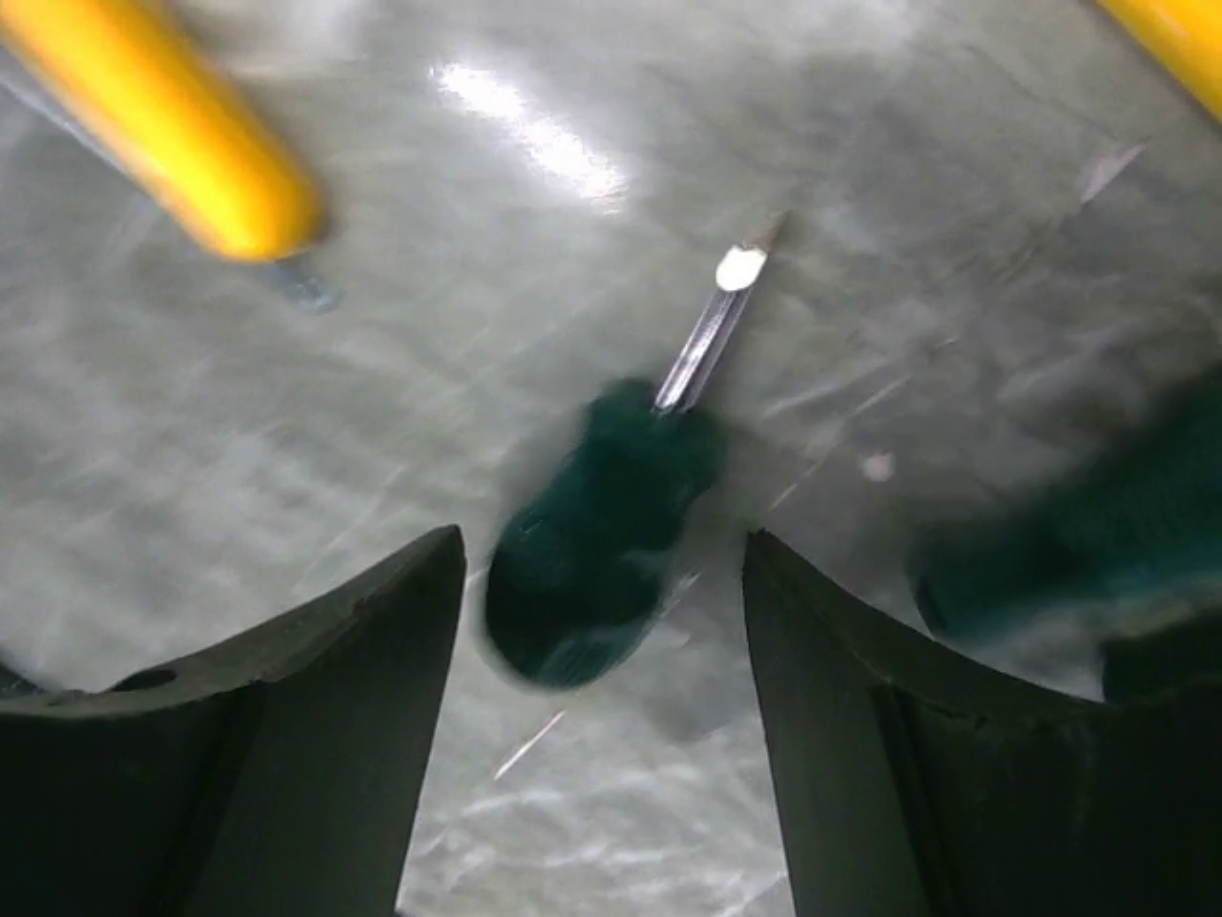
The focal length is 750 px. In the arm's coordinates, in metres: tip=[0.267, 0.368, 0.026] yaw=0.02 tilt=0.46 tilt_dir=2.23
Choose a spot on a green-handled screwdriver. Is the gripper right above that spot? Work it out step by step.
Green-handled screwdriver: pixel (583, 554)
Spot straight below the gripper: (599, 547)
Offset right in the image ≈ 0.002 m
Offset up in the image ≈ 0.010 m
Image right, in the arm's axes = (cos(yaw), sin(yaw)) = (cos(0.02), sin(0.02)) = (1.000, 0.020)
Image up, in the arm's axes = (-sin(yaw), cos(yaw)) = (-0.020, 1.000)
Move = offset right × image right + offset up × image up = 0.002 × (1.000, 0.020) + 0.010 × (-0.020, 1.000) = (0.002, 0.010) m
New position = tip + move = (0.267, 0.368) + (0.002, 0.010) = (0.269, 0.378) m
Length of the move = √(0.002² + 0.010²) = 0.010 m
Lined up (within 0.02 m)? 0.010 < 0.02, so yes
